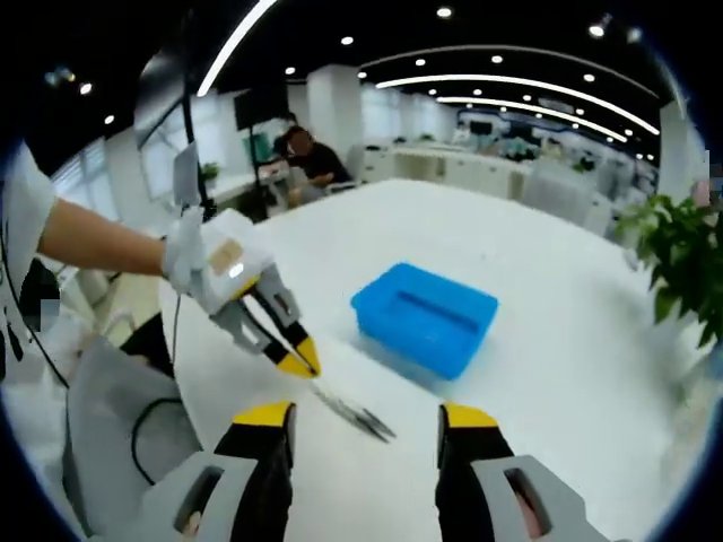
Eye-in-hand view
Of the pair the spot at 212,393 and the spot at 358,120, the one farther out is the spot at 358,120.
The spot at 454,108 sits 489.9 centimeters from the camera.
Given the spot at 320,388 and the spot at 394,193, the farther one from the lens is the spot at 394,193.
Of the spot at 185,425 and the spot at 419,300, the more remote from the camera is the spot at 419,300.
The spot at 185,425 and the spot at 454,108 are 750.2 centimeters apart.
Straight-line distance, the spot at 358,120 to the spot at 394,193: 342.7 centimeters.
